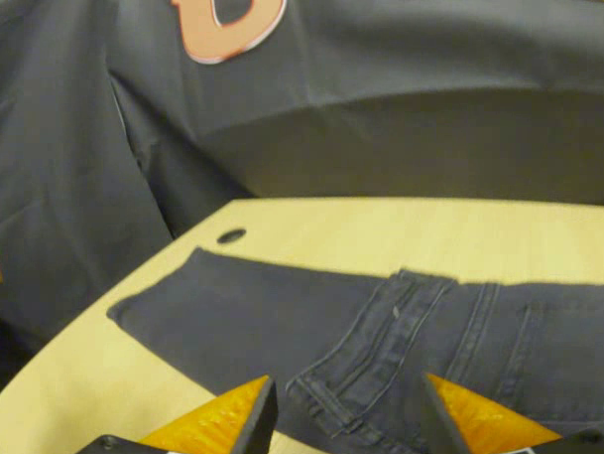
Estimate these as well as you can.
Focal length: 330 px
Question: distance camera the spot at pixel (471, 97)
Answer: Around 350 mm.

Question: How far is the spot at pixel (255, 106) away from the spot at pixel (585, 105)?
Answer: ~527 mm

Question: How much depth separates the spot at pixel (97, 98) from the spot at pixel (72, 238)?
Answer: Something like 158 mm.

Question: closer one? the spot at pixel (585, 105) / the spot at pixel (268, 40)
Answer: It's the spot at pixel (585, 105).

Question: Guess how far the spot at pixel (318, 44) is from the lens.
Answer: That's 431 mm.

Question: Give an estimate of the distance between the spot at pixel (318, 44) and the spot at pixel (97, 98).
Answer: The distance is about 586 mm.

Question: Could you tell me how far apart the spot at pixel (471, 97) and the spot at pixel (72, 238) really are?
Answer: I'd say 1041 mm.

